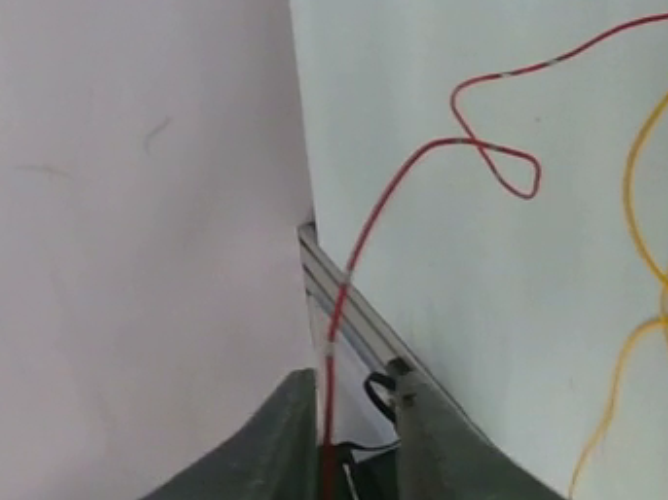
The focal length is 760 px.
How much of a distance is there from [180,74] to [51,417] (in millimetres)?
351

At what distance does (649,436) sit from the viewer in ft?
1.014

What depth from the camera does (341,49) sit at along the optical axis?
0.521 m

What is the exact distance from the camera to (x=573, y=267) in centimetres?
33.0

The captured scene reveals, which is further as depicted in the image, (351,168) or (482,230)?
(351,168)

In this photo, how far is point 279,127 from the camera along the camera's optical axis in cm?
69.3

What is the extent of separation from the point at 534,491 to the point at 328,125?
0.519 metres

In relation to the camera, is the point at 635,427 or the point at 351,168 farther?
the point at 351,168

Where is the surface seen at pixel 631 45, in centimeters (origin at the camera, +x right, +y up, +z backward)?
(10.4, 7.1, -26.4)

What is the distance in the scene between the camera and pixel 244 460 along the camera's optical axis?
0.094 meters

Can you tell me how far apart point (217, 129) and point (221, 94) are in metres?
0.031

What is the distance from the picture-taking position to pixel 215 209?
706 mm

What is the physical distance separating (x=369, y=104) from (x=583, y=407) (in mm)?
245

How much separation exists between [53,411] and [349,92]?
437 mm

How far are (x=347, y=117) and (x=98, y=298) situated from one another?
1.006ft

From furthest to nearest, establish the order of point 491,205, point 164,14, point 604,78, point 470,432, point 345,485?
point 164,14, point 345,485, point 491,205, point 604,78, point 470,432

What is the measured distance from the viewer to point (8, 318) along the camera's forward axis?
0.676 meters

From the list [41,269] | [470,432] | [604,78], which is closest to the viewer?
[470,432]

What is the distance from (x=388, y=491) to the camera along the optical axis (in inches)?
18.79

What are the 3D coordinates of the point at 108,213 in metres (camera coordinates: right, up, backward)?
(-0.195, 0.031, -0.668)

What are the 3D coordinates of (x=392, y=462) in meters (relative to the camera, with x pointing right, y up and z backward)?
(0.038, -0.139, -0.489)

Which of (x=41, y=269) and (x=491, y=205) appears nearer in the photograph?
(x=491, y=205)

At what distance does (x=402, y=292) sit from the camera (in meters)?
0.536
